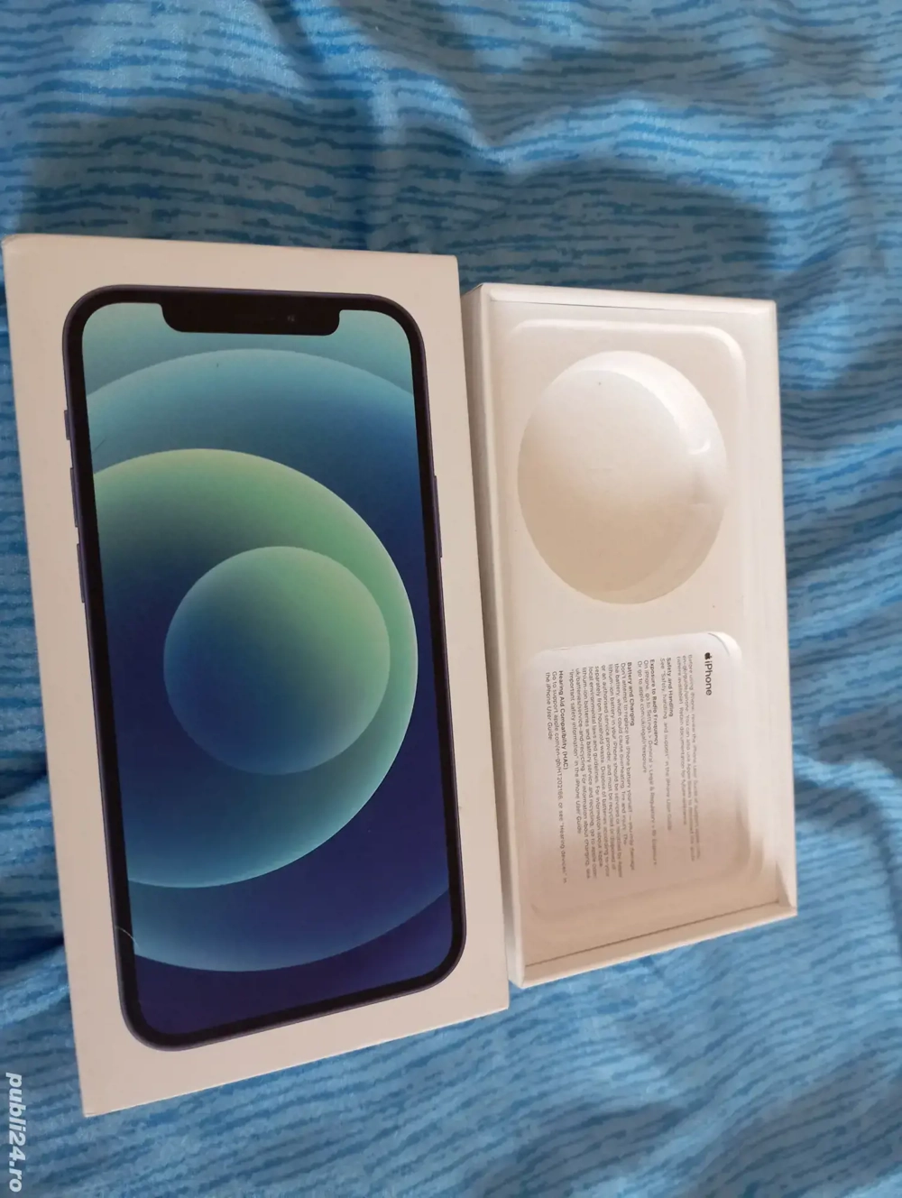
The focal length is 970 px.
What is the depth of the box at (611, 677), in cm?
24.7
